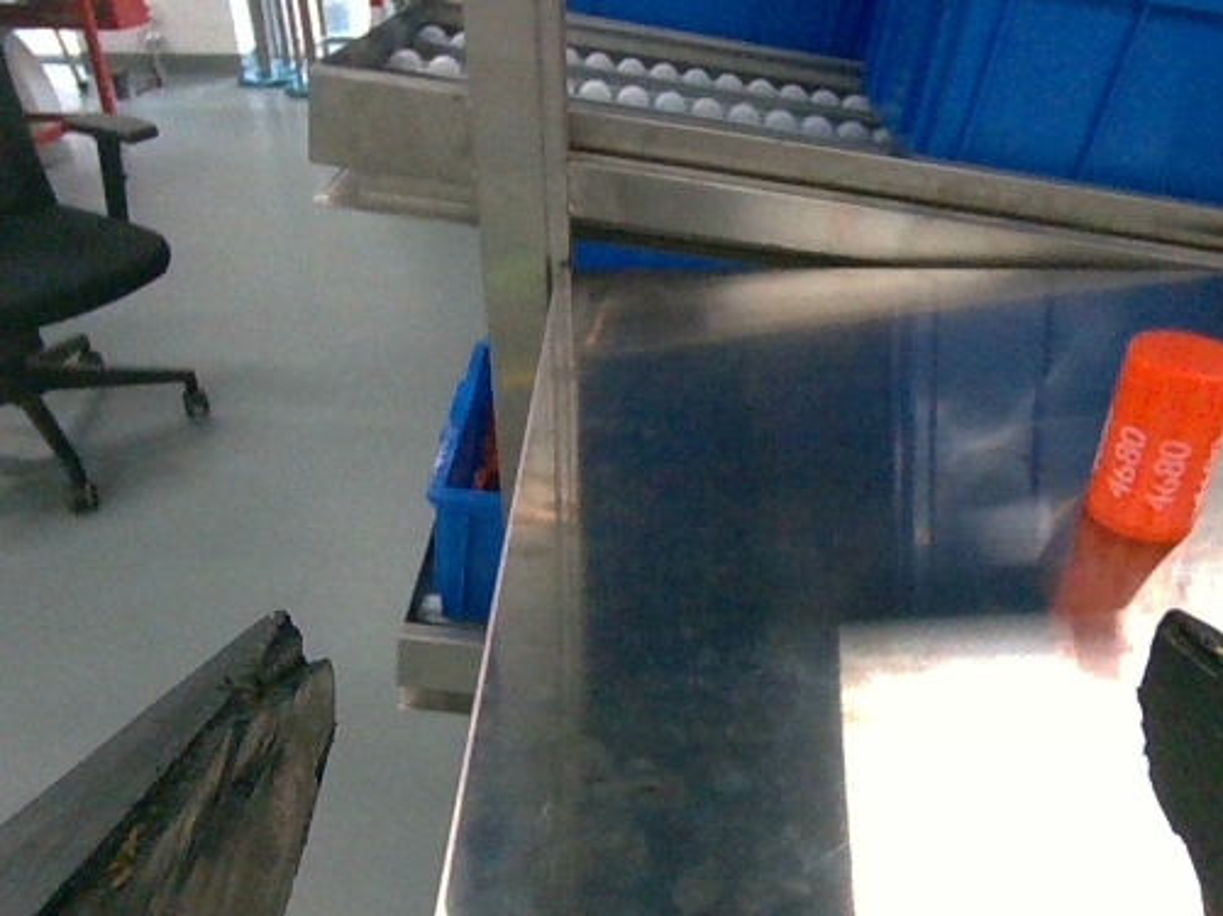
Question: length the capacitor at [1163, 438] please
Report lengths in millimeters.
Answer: My estimate is 93 mm.

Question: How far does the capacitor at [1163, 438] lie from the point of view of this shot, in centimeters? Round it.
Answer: Somewhere near 41 cm.

